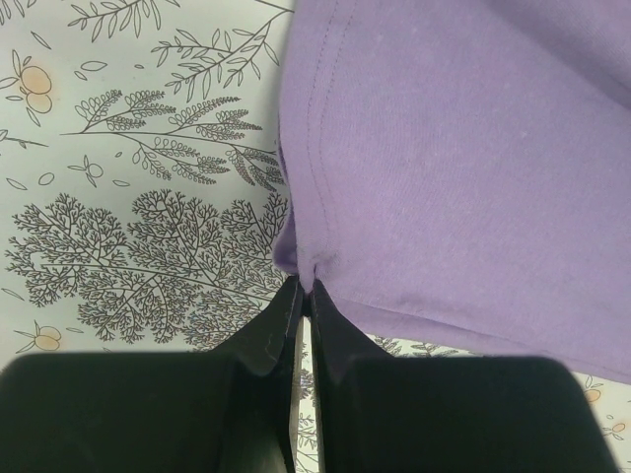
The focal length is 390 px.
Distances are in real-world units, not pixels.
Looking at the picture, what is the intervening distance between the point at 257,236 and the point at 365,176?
2.11 inches

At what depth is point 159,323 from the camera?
18.7 centimetres

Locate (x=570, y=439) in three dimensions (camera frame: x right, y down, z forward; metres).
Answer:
(0.020, 0.015, 0.029)

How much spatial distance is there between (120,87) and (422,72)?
0.116 meters

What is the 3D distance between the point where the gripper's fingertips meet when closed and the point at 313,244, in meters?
0.027

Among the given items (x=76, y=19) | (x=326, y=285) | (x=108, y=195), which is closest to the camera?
(x=76, y=19)

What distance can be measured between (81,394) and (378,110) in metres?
0.147

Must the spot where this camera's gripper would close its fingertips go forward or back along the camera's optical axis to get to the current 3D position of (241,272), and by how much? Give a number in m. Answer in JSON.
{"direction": "forward", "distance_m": 0.030}

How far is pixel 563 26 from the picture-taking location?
146 mm

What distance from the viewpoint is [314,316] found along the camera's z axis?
0.340 ft

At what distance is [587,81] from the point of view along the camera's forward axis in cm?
15.8

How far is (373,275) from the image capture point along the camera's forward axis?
0.181 metres

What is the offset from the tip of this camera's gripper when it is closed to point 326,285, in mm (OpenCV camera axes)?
(10, 3, 31)

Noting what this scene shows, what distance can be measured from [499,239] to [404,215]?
51 millimetres

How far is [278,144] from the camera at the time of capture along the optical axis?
158 mm

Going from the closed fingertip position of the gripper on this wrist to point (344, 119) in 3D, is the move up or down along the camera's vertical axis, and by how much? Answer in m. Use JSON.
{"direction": "up", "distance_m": 0.066}

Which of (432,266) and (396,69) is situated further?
(432,266)

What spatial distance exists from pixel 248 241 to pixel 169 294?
0.152ft

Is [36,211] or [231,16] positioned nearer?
[231,16]

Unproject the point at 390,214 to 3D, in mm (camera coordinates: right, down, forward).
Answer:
(37, -11, 171)

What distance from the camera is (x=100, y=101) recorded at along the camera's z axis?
0.145 metres

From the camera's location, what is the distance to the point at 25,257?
0.551ft

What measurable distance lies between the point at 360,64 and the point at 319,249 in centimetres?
7.7

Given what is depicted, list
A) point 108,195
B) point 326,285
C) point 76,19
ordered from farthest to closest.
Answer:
point 326,285 > point 108,195 > point 76,19

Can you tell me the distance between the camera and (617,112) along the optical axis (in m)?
0.165

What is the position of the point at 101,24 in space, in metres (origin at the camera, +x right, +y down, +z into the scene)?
(-0.073, -0.076, 0.135)
